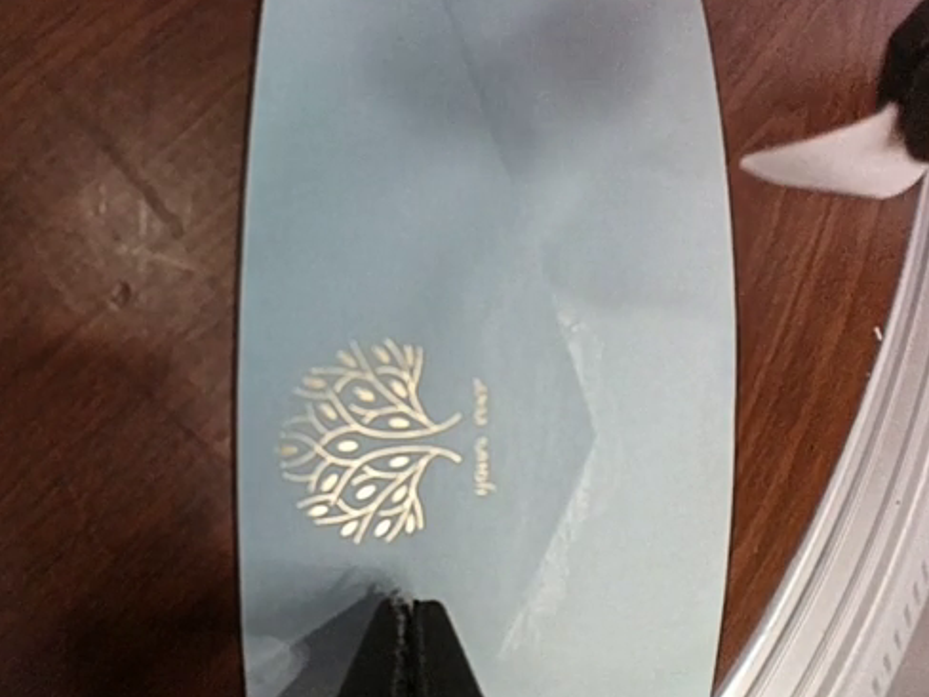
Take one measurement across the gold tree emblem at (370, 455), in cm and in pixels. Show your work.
Actual span ≈ 2.8 cm
Edges: (370, 357), (370, 532)
Span in pixels = 532 - 357 = 175 px
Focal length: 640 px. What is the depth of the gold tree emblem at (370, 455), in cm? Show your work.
Depth = focal length * actual span / span in pixels = 640 * 2.8 / 175 = 10.2 cm
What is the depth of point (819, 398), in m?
0.158
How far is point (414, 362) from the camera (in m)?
0.102
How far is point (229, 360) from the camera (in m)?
0.090
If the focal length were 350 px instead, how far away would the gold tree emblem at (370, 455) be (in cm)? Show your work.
Depth = focal length * actual span / span in pixels = 350 * 2.8 / 175 = 5.6 cm
